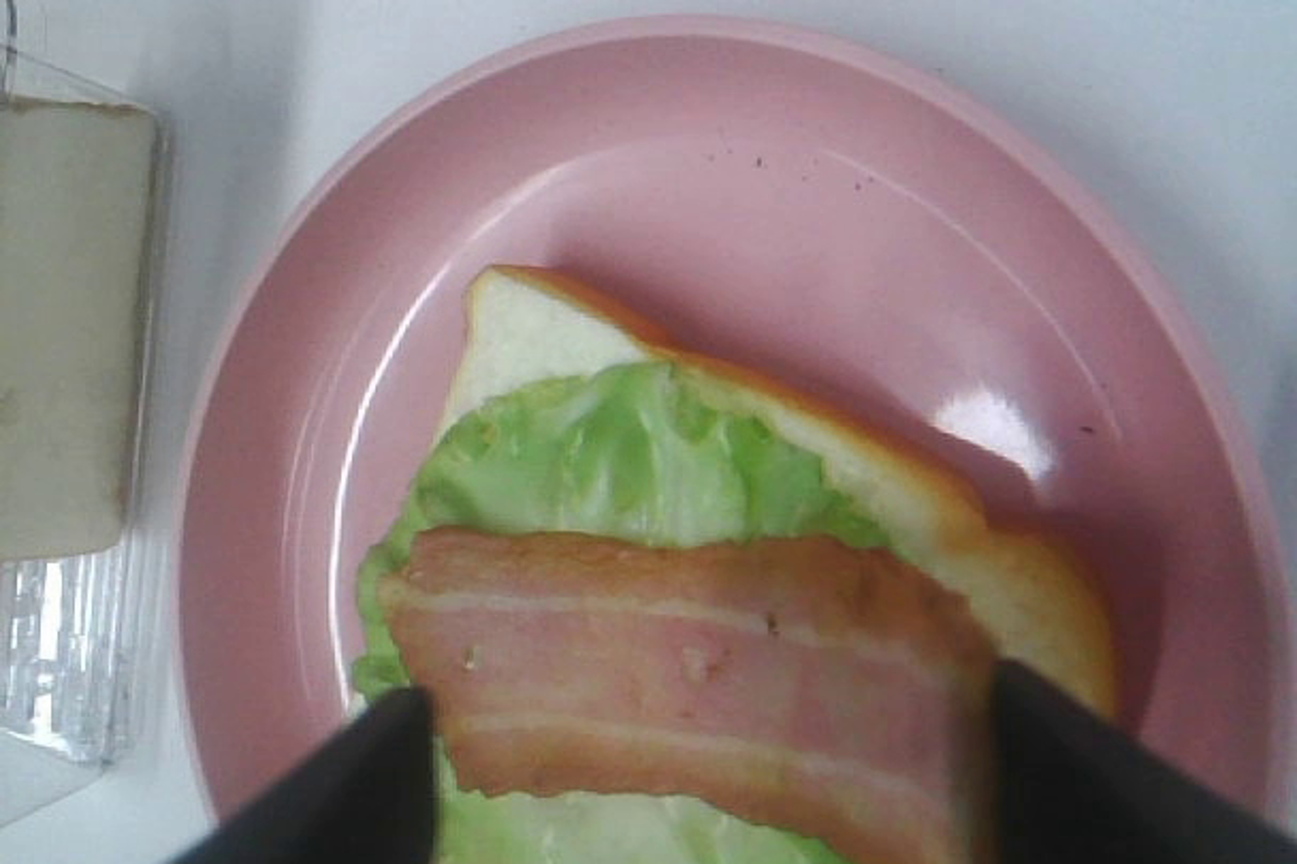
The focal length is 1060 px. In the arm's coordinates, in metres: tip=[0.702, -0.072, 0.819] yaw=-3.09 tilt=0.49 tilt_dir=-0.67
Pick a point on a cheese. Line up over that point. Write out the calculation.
Cheese: at (77, 161)
Going straight down, the gripper lands at: (703, 734)
Offset right in the picture ~ -0.165 m
Offset up in the picture ~ 0.093 m
Picture right, in the arm's axes = (cos(yaw), sin(yaw)) = (cos(-3.09), sin(-3.09)) = (-0.999, -0.052)
Picture up, in the arm's axes = (-sin(yaw), cos(yaw)) = (0.052, -0.999)
Move = offset right * picture right + offset up * picture up = -0.165 * (-0.999, -0.052) + 0.093 * (0.052, -0.999) = (0.170, -0.084) m
New position = tip + move = (0.702, -0.072) + (0.170, -0.084) = (0.872, -0.156) m
Length of the move = sqrt(0.170**2 + (-0.084)**2) = 0.190 m
Lined up before moving (within 0.02 m)? 0.190 >= 0.02, so no
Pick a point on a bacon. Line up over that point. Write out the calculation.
Bacon: at (798, 683)
Going straight down, the gripper lands at: (703, 734)
Offset right in the picture ~ 0.012 m
Offset up in the picture ~ 0.007 m
Picture right, in the arm's axes = (cos(yaw), sin(yaw)) = (cos(-3.09), sin(-3.09)) = (-0.999, -0.052)
Picture up, in the arm's axes = (-sin(yaw), cos(yaw)) = (0.052, -0.999)
Move = offset right * picture right + offset up * picture up = 0.012 * (-0.999, -0.052) + 0.007 * (0.052, -0.999) = (-0.012, -0.008) m
New position = tip + move = (0.702, -0.072) + (-0.012, -0.008) = (0.690, -0.080) m
Length of the move = sqrt((-0.012)**2 + (-0.008)**2) = 0.014 m
Lined up before moving (within 0.02 m)? 0.014 < 0.02, so yes
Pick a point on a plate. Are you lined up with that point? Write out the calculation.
Plate: at (826, 222)
Going straight down, the gripper lands at: (703, 734)
Offset right in the picture ~ 0.000 m
Offset up in the picture ~ 0.070 m
Picture right, in the arm's axes = (cos(yaw), sin(yaw)) = (cos(-3.09), sin(-3.09)) = (-0.999, -0.052)
Picture up, in the arm's axes = (-sin(yaw), cos(yaw)) = (0.052, -0.999)
Move = offset right * picture right + offset up * picture up = 0.000 * (-0.999, -0.052) + 0.070 * (0.052, -0.999) = (0.004, -0.070) m
New position = tip + move = (0.702, -0.072) + (0.004, -0.070) = (0.706, -0.142) m
Length of the move = sqrt(0.004**2 + (-0.070)**2) = 0.070 m
Lined up (within 0.02 m)? 0.070 >= 0.02, so no
